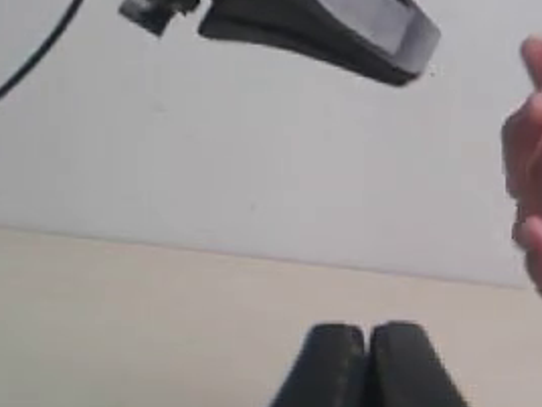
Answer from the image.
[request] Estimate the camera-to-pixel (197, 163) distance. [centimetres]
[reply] 77.9
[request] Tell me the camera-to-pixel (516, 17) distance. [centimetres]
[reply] 63.2
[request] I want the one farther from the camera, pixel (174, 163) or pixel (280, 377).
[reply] pixel (174, 163)
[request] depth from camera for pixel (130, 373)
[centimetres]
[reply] 63.6
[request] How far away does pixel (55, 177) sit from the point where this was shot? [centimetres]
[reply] 84.0
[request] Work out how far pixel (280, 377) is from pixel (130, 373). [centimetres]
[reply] 9.3
